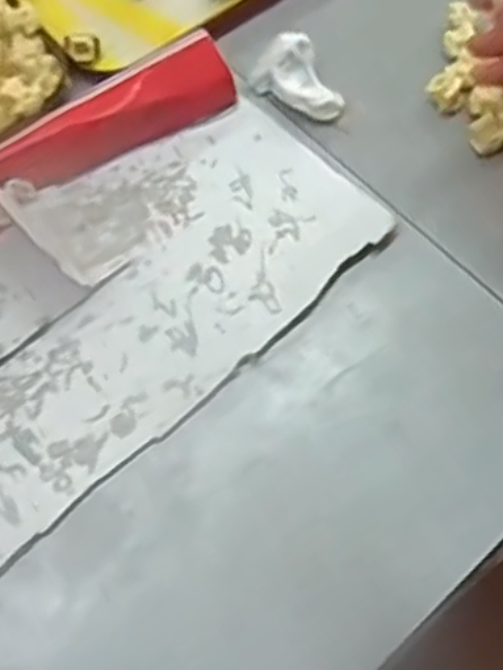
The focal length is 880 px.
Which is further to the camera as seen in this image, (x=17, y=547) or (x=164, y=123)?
(x=164, y=123)

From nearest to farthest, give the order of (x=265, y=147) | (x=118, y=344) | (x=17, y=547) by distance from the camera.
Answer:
(x=17, y=547), (x=118, y=344), (x=265, y=147)

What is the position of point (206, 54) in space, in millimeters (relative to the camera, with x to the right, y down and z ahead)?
(-20, -124, 381)

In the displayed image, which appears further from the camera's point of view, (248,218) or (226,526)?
(248,218)

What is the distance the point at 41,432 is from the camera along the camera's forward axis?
334mm

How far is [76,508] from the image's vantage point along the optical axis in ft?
1.056

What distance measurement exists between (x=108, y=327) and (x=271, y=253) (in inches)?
2.87

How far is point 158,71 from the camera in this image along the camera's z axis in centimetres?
37.1

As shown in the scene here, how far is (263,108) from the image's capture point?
1.291ft

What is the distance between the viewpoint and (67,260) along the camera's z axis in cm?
35.5

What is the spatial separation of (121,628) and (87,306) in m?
0.124

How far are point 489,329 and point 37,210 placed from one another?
0.193 meters

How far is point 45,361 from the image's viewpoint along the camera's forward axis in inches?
13.60

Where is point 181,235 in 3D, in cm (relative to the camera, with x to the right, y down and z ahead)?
(-2.9, -4.2, 36.7)

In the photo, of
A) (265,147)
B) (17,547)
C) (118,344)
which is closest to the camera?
(17,547)

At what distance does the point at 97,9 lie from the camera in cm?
41.9

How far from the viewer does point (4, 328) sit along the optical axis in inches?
13.67

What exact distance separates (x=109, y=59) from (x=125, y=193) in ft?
0.268

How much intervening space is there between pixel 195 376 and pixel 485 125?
16.8 cm

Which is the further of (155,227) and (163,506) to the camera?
(155,227)

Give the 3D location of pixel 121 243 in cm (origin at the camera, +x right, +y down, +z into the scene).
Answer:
(-5.4, -3.8, 36.4)

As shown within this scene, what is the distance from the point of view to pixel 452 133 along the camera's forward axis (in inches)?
15.50

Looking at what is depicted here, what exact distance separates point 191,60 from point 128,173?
56mm
